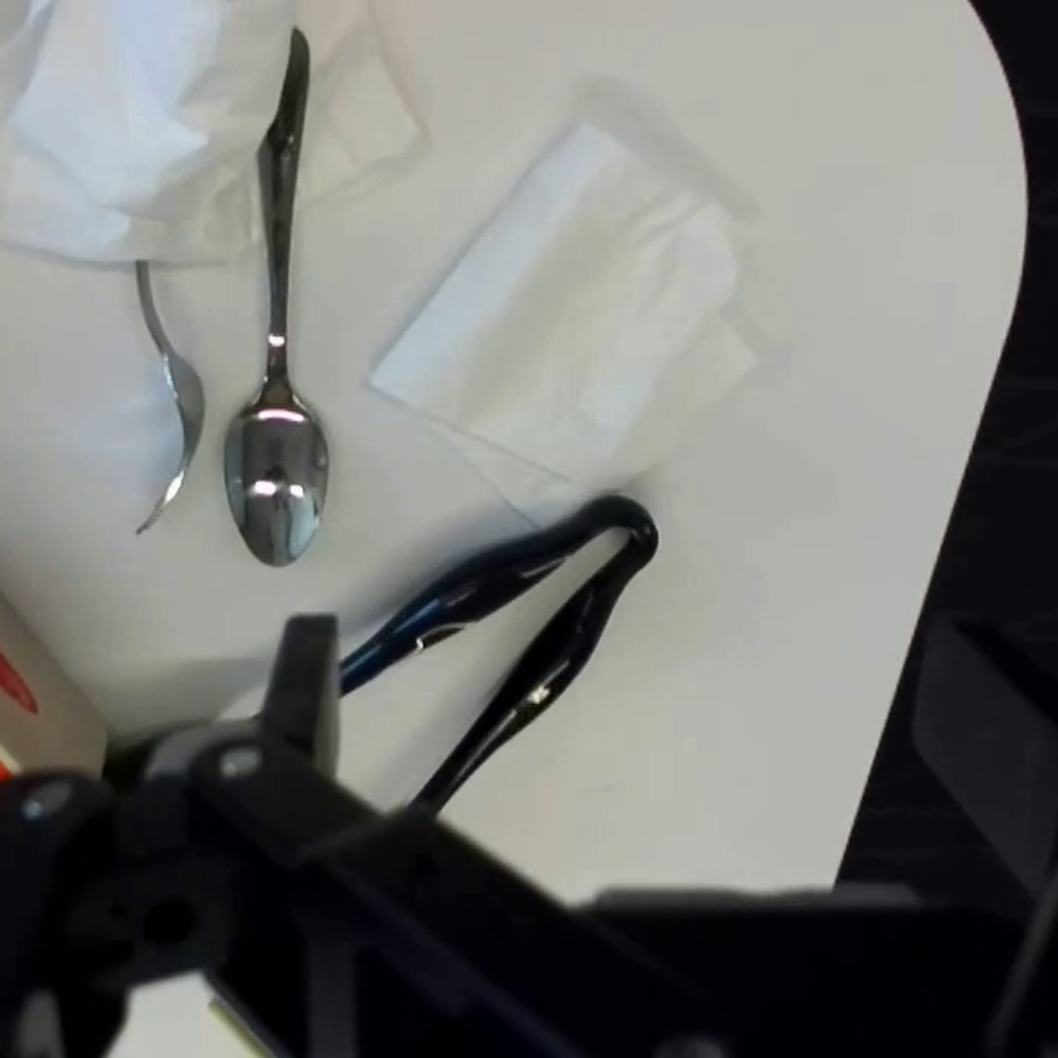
Hey, can you tell me if the white napkin near 567,354 is wider than 17 centimeters?
[A] No
[B] Yes

[A]

The white napkin near 567,354: which way does the spoon near 274,438 have to move to get there, right or left?
[A] right
[B] left

[A]

